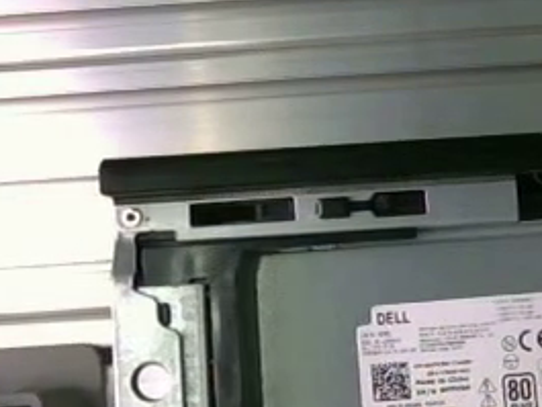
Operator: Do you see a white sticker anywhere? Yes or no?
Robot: yes
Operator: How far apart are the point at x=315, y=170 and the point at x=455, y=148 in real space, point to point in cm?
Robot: 3.6 cm
